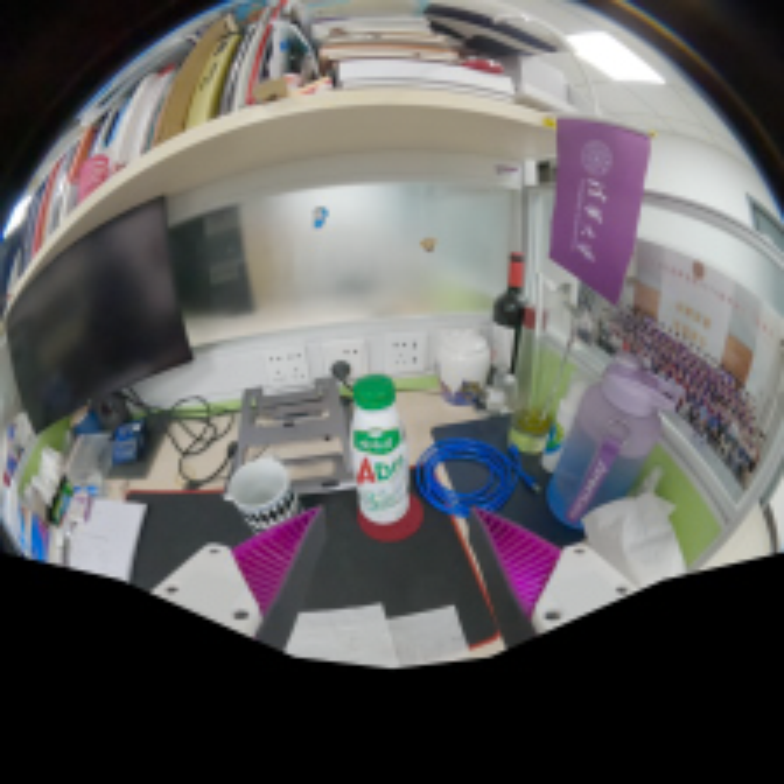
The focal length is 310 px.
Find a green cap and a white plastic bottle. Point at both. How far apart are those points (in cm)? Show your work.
Green cap: pixel (372, 393), depth ≈ 27.3 cm
White plastic bottle: pixel (379, 449), depth ≈ 28.9 cm
Gap across the image ≈ 5.4 cm
Depth gap = 28.9 - 27.3 = 1.6 cm
Distance = √(gap across the image² + depth gap²) = √(5.4² + 1.6²) = 5.6 cm
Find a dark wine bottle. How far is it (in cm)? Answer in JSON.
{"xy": [509, 313], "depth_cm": 52.0}
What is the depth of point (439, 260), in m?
0.547
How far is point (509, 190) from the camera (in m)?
0.479
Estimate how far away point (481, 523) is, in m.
0.124
